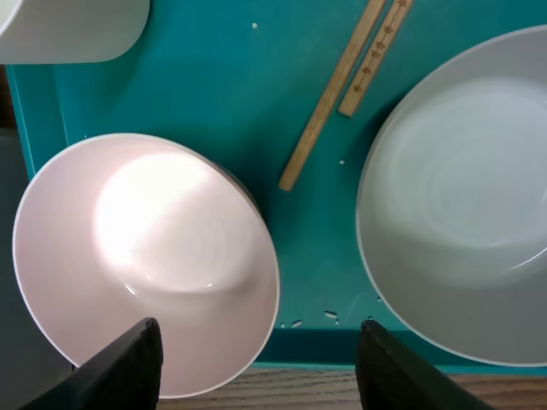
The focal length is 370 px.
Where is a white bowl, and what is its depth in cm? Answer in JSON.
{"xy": [144, 244], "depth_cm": 20.1}
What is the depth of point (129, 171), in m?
0.186
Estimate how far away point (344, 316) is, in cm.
19.7
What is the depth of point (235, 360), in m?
0.163
